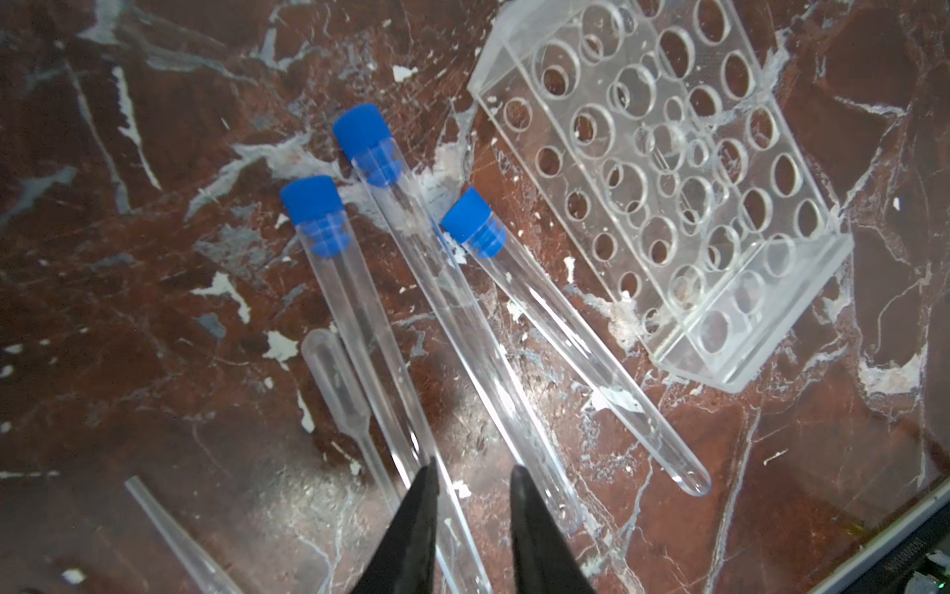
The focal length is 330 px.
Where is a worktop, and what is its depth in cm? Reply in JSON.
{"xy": [154, 258], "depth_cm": 9.8}
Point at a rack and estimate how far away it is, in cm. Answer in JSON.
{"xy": [668, 179], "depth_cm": 14.3}
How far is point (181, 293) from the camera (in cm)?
10.1
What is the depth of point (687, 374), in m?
0.153
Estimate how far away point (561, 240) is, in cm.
13.3
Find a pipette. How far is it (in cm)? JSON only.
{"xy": [339, 380], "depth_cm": 11.4}
